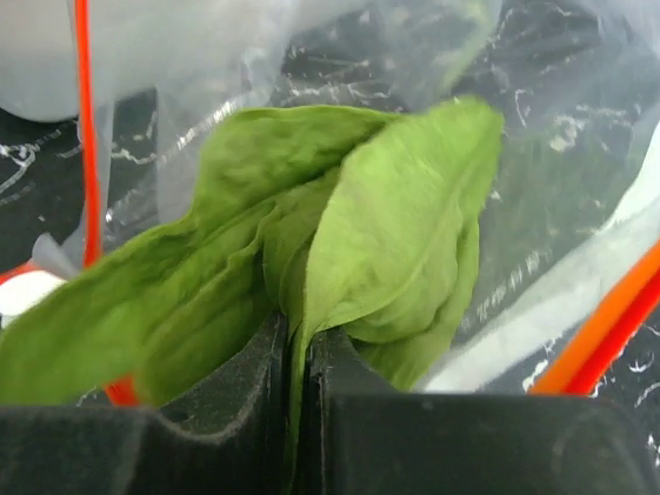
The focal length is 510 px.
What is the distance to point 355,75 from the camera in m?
0.35

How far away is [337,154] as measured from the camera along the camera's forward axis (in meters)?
0.17

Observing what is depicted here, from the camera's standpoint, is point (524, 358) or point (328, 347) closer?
point (328, 347)

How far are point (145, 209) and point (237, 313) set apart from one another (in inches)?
5.87

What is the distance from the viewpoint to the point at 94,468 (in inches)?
1.26

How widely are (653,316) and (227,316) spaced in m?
0.35

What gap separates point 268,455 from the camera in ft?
0.28

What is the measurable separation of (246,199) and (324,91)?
0.666 feet

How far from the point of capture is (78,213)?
25.8 cm

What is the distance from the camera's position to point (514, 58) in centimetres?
41.9

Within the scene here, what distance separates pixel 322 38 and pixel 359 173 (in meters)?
0.24

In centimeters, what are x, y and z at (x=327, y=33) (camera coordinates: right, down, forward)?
(-0.2, -14.6, 35.1)

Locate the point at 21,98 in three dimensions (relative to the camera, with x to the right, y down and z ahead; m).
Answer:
(-0.145, -0.070, 0.239)

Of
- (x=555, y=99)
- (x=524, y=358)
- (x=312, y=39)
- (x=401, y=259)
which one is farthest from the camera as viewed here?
(x=555, y=99)

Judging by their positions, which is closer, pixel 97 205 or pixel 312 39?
pixel 97 205

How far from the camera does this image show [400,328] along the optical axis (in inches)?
5.94

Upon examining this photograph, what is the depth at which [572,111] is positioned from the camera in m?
0.42

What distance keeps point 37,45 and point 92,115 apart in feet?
0.23

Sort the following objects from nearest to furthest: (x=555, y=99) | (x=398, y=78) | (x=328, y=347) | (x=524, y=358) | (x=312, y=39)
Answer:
(x=328, y=347) → (x=524, y=358) → (x=312, y=39) → (x=398, y=78) → (x=555, y=99)

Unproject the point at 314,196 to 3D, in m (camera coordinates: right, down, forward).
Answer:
(-0.005, -0.015, 0.156)

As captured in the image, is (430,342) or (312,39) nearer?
(430,342)

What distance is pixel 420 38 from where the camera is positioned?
0.39 m

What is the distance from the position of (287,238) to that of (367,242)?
0.02 meters
